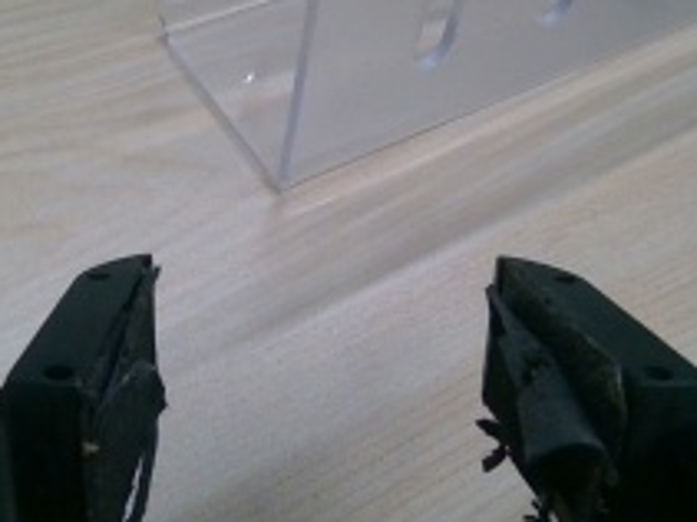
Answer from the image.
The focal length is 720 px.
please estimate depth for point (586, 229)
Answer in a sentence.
The depth is 0.191 m.
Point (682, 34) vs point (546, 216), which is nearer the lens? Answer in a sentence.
That would be point (546, 216).
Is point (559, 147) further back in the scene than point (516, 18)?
Yes
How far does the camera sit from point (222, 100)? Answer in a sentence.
I'd estimate 0.191 m.
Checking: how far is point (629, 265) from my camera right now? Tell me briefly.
Somewhere near 0.187 m.
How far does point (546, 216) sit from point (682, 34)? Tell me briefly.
Just about 0.096 m.
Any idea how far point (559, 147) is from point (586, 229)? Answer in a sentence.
It comes to 0.028 m.
